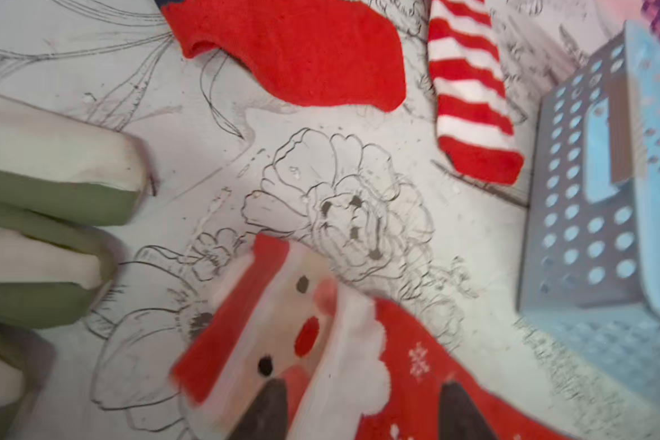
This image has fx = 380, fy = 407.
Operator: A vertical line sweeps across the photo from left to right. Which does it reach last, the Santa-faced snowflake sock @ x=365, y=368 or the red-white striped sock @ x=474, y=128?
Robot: the red-white striped sock
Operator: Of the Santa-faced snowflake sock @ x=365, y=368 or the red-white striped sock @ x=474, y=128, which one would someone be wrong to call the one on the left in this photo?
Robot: the red-white striped sock
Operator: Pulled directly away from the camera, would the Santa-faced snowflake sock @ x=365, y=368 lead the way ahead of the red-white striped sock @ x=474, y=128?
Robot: no
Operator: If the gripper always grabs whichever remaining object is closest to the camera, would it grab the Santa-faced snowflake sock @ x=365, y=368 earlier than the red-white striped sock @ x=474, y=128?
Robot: yes
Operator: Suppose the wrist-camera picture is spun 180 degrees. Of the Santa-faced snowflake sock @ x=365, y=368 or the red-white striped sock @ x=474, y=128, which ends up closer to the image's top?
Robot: the Santa-faced snowflake sock
